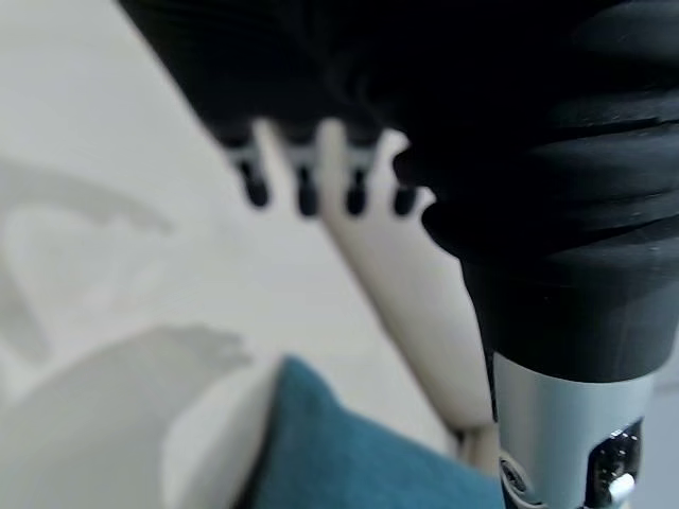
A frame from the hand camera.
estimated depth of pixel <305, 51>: 78 mm.
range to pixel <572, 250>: 62 mm.
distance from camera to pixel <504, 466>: 110 mm.
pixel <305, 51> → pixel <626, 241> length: 78 mm.
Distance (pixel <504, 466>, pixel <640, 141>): 102 mm.
